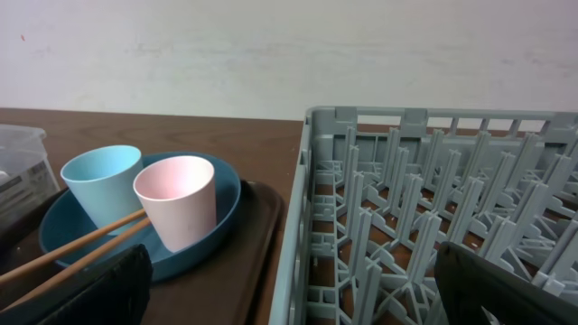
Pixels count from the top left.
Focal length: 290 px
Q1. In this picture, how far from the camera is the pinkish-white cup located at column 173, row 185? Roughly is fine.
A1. 0.31 m

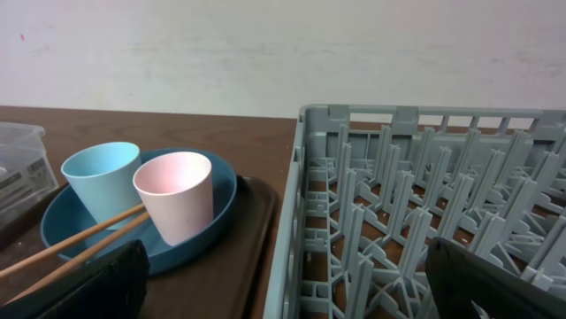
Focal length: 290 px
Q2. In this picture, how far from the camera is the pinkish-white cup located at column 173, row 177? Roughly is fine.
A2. 0.31 m

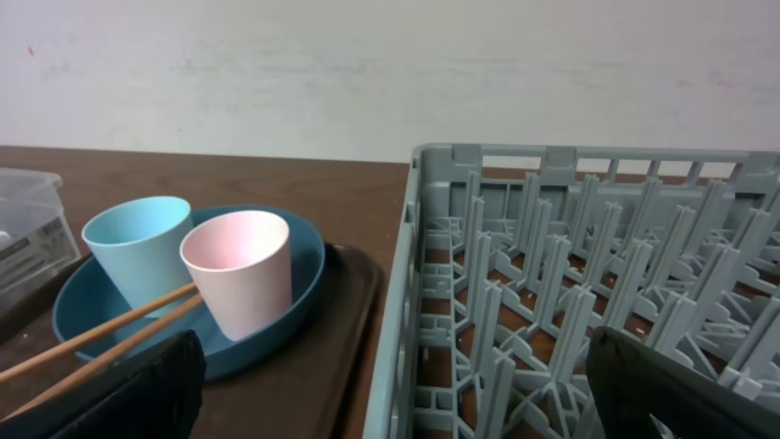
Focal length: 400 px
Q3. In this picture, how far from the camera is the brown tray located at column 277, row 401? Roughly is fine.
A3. 0.27 m

